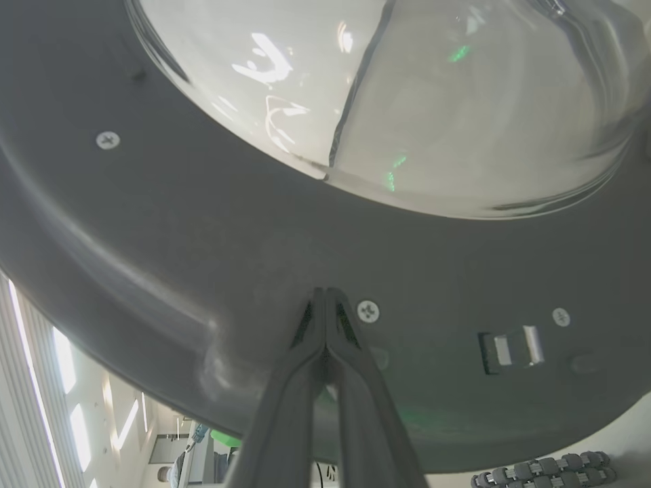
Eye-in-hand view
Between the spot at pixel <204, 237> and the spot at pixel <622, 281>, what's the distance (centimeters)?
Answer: It comes to 18.7 cm.
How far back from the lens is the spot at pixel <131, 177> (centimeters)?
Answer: About 12.4 cm from the camera.
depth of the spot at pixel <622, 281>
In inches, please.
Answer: 6.1 in.
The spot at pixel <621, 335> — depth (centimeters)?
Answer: About 14.3 cm from the camera.
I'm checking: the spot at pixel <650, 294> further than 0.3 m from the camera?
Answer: no
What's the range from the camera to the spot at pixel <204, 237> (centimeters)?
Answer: Looks like 12.0 cm.
